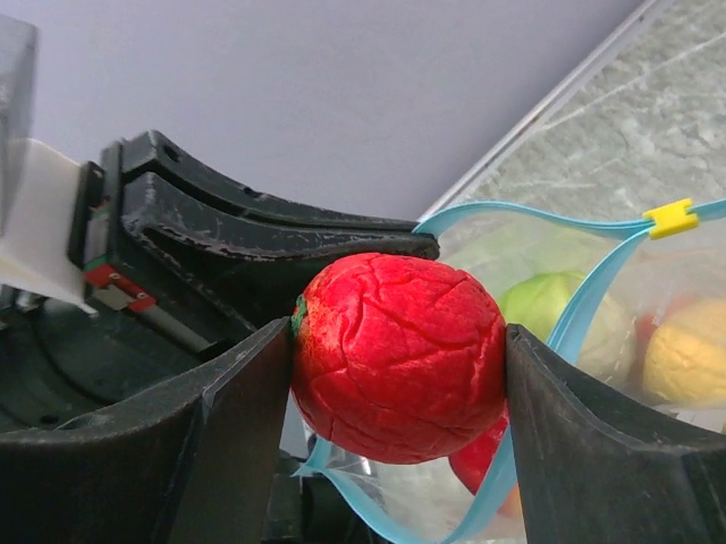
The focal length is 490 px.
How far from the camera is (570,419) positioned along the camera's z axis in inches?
3.09

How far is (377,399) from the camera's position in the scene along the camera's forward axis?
0.12 m

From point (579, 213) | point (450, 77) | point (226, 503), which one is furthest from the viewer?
point (450, 77)

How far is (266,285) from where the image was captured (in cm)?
19.1

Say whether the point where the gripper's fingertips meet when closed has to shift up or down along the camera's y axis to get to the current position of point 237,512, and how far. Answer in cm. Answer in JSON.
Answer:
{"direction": "down", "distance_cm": 3.1}

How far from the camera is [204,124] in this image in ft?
1.64

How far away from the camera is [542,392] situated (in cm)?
9.7

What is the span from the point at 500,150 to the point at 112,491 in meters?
0.56

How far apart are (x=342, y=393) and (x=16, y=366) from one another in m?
0.12

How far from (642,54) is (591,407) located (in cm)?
48.0

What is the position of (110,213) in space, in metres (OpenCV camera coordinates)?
(-0.074, -0.017, 0.154)

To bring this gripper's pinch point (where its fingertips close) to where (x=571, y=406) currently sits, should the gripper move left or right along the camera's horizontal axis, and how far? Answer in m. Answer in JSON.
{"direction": "right", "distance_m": 0.024}

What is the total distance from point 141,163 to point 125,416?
107mm

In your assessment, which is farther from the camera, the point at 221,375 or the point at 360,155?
the point at 360,155

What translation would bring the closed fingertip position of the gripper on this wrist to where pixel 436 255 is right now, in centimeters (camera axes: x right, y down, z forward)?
(2.2, -2.5, 7.1)

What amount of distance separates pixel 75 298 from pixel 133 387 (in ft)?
0.17

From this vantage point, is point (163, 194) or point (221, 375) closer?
point (221, 375)

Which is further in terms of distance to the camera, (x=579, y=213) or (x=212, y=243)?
(x=579, y=213)

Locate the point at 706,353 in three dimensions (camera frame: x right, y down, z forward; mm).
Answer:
(176, 42, 233)

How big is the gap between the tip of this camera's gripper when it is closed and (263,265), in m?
0.06

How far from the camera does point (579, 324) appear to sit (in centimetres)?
16.1

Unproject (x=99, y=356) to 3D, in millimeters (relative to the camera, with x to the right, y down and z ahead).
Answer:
(-89, 29, 178)

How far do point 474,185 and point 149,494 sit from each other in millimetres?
517

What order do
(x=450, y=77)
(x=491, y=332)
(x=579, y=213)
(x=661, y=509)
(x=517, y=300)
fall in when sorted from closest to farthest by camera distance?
1. (x=661, y=509)
2. (x=491, y=332)
3. (x=517, y=300)
4. (x=579, y=213)
5. (x=450, y=77)

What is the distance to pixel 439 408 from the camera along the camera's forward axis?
0.12 metres

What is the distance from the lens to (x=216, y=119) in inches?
19.56

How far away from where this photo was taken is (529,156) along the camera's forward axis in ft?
1.64
